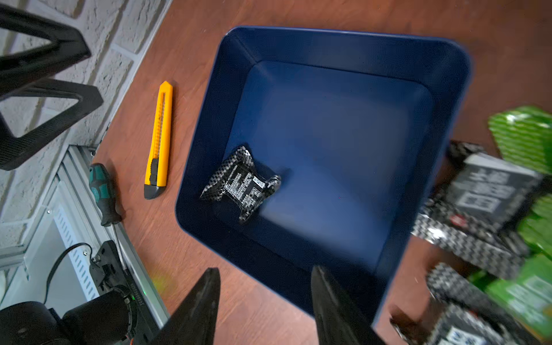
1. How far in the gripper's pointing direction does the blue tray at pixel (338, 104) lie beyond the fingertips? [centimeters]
Estimated 13.3 cm.
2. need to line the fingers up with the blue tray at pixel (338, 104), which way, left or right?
Should be right.
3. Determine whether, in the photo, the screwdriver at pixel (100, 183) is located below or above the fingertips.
In the photo, the screwdriver at pixel (100, 183) is above the fingertips.
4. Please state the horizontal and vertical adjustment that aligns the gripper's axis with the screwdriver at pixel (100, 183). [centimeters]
To center the screwdriver at pixel (100, 183) on the tool axis, the gripper moves 28.0 cm to the left and 7.3 cm down.
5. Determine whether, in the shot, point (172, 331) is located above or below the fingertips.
In the shot, point (172, 331) is below the fingertips.
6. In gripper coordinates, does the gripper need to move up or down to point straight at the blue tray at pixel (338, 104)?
For pointing at the blue tray at pixel (338, 104), the required vertical shift in the tool frame is up.
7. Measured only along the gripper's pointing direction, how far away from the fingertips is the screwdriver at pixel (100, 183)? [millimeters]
212 mm forward.
